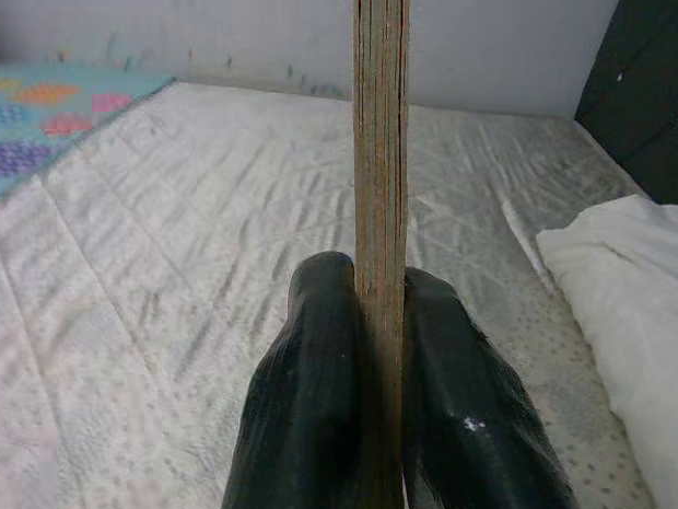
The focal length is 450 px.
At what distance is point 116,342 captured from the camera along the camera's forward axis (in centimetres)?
54.4

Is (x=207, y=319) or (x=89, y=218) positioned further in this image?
(x=89, y=218)

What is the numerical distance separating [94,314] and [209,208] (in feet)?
0.935

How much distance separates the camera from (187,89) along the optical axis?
1.318 meters

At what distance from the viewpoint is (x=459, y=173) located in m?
0.983

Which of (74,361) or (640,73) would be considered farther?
(640,73)

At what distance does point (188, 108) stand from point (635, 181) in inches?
43.66

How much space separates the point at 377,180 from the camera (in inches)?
3.07

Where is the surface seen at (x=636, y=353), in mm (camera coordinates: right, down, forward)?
(310, 102, 460)

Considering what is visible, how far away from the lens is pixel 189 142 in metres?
1.015

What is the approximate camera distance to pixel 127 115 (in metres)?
1.126

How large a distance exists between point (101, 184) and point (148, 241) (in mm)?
229

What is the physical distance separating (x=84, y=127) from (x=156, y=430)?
868mm

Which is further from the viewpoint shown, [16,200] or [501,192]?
[501,192]

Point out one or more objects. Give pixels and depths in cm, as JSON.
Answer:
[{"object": "book", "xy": [381, 152], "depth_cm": 7.8}]

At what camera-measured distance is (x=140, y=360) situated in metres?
0.525

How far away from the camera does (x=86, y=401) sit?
47.8cm

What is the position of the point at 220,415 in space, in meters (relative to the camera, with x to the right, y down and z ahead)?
(-0.126, 0.171, 0.474)
